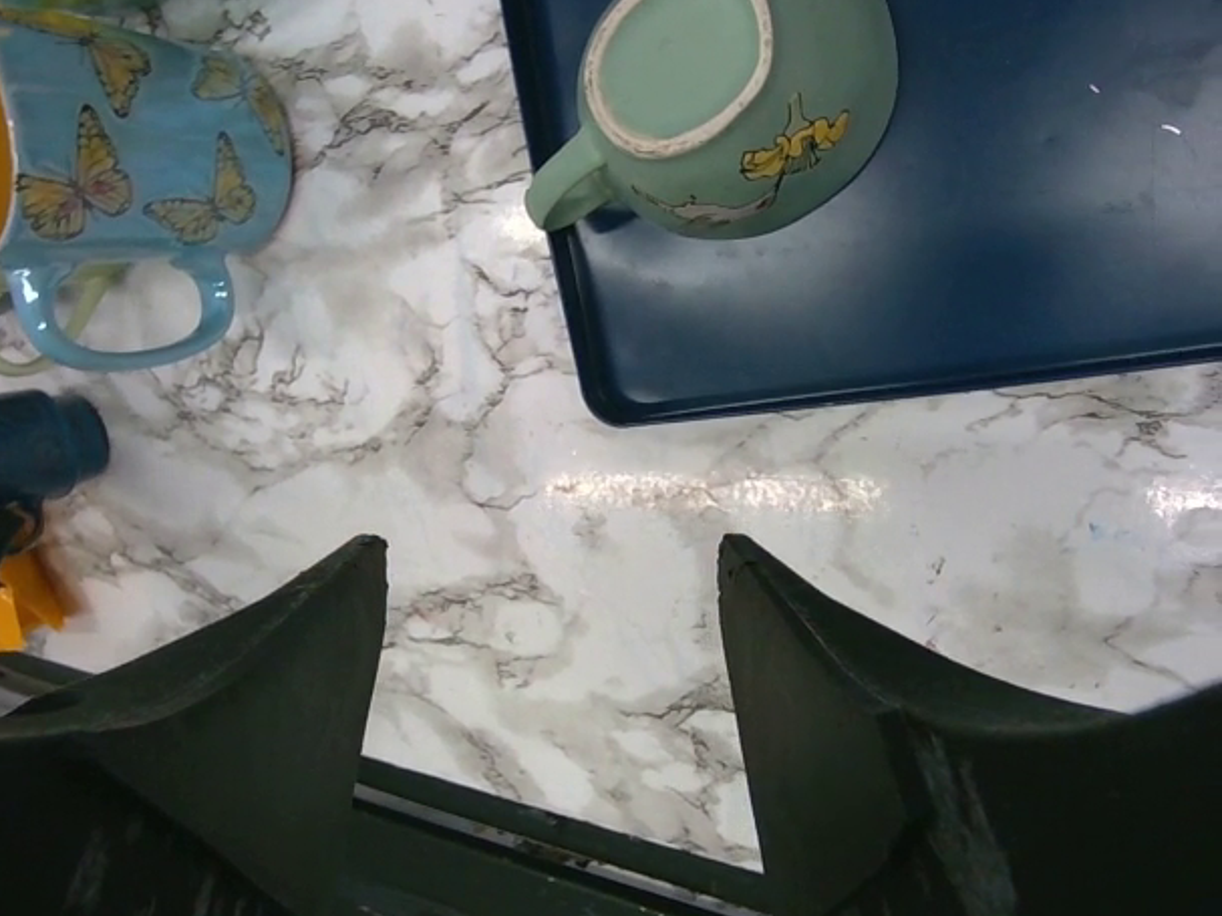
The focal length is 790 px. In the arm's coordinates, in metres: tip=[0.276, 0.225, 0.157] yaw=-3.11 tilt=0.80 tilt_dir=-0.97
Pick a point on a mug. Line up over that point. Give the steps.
Mug: at (735, 83)
Going straight down, the gripper lands at: (766, 427)
Error right in the picture ≈ 0.008 m, after correcting for the viewing angle (in raw pixels, the point is left of the landing spot)
Error up in the picture ≈ 0.097 m
Picture right, in the arm's axes = (cos(yaw), sin(yaw)) = (cos(-3.11), sin(-3.11)) = (-1.000, -0.032)
Picture up, in the arm's axes = (-sin(yaw), cos(yaw)) = (0.032, -1.000)
Move = error right · picture right + error up · picture up = 0.008 · (-1.000, -0.032) + 0.097 · (0.032, -1.000) = (-0.005, -0.097) m
Goal = tip + move = (0.276, 0.225) + (-0.005, -0.097) = (0.271, 0.128) m
Length of the move = √((-0.005)² + (-0.097)²) = 0.097 m
Lined up already (within 0.02 m)? 0.097 ≥ 0.02, so no
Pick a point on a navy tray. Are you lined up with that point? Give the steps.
Navy tray: at (1027, 234)
Going straight down, the gripper lands at: (766, 427)
Error right in the picture ≈ 0.073 m
Error up in the picture ≈ 0.062 m
Picture right, in the arm's axes = (cos(yaw), sin(yaw)) = (cos(-3.11), sin(-3.11)) = (-1.000, -0.032)
Picture up, in the arm's axes = (-sin(yaw), cos(yaw)) = (0.032, -1.000)
Move = error right · picture right + error up · picture up = 0.073 · (-1.000, -0.032) + 0.062 · (0.032, -1.000) = (-0.071, -0.064) m
Goal = tip + move = (0.276, 0.225) + (-0.071, -0.064) = (0.205, 0.161) m
Length of the move = √((-0.071)² + (-0.064)²) = 0.096 m
Lined up (within 0.02 m)? 0.096 ≥ 0.02, so no
